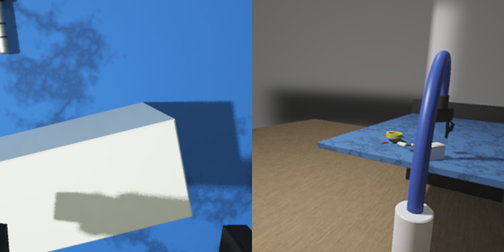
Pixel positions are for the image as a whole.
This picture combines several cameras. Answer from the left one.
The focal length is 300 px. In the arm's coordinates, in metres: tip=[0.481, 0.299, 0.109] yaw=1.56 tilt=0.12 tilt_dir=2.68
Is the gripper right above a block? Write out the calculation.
Block: pixel (82, 179)
Spot straight below the gripper: (105, 204)
Gap right in the picture ≈ -0.010 m
Gap up in the picture ≈ 0.013 m
Picture right, in the arm's axes = (cos(yaw), sin(yaw)) = (cos(1.56), sin(1.56)) = (0.011, 1.000)
Picture up, in the arm's axes = (-sin(yaw), cos(yaw)) = (-1.000, 0.011)
Move = gap right × picture right + gap up × picture up = -0.010 × (0.011, 1.000) + 0.013 × (-1.000, 0.011) = (-0.013, -0.010) m
Goal = tip + move = (0.481, 0.299) + (-0.013, -0.010) = (0.468, 0.289) m
Distance to move = √((-0.013)² + (-0.010)²) = 0.016 m
Lined up (within 0.02 m)? 0.016 < 0.02, so yes
